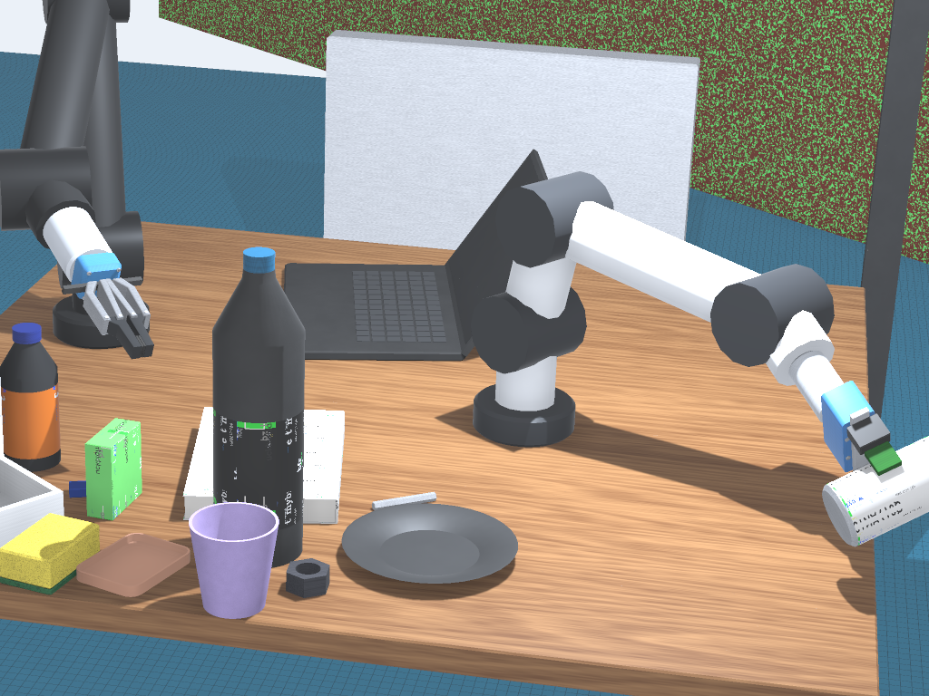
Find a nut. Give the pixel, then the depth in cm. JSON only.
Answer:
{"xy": [308, 577], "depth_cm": 193.8}

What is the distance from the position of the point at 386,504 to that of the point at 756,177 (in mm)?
3464

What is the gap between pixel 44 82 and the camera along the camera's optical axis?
2.359m

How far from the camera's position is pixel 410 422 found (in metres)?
2.342

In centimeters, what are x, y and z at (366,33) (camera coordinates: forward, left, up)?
(388.9, 18.7, 59.9)

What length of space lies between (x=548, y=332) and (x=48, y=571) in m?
0.630

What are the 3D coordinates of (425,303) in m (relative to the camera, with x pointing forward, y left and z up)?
(2.676, 0.052, 0.059)

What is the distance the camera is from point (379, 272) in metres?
2.785

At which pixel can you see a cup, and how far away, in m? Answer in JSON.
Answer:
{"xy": [233, 556], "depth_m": 1.866}

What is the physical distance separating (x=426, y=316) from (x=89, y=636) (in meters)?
0.927

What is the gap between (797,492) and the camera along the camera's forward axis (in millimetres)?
2207

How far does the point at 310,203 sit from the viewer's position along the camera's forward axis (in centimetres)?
534.2

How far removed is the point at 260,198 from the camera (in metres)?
5.362

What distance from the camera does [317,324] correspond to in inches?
101.94

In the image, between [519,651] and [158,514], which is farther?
[158,514]

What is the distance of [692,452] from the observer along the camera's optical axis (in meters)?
2.294

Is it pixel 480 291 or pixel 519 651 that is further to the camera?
pixel 480 291

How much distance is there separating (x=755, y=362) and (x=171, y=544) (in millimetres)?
619

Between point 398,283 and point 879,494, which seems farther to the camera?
point 398,283
